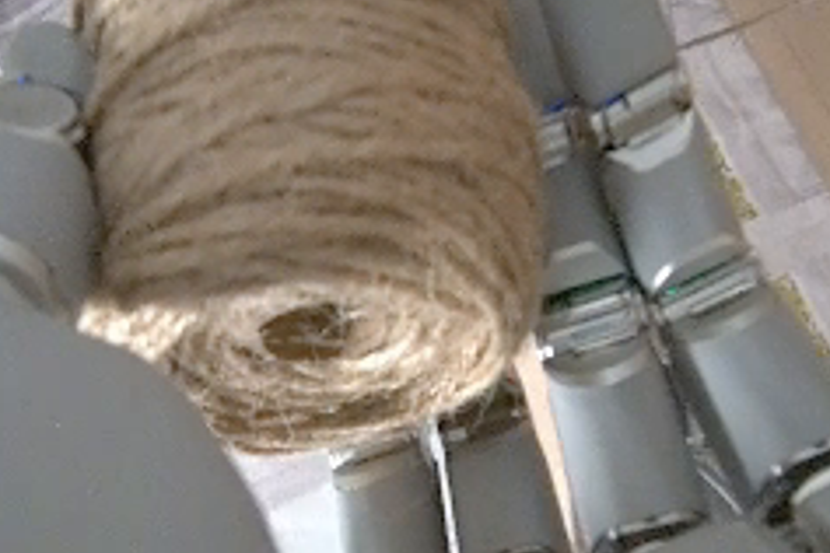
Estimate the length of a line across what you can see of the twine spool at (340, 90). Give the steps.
Actual size ~ 5.3 cm
Edge pixels: (88, 103), (518, 81)
Apparent size = sqrt((518 - 88)**2 + (103 - 81)**2) = 431 px
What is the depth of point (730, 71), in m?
0.583
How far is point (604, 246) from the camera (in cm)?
11.1
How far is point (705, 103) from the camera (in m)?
0.584
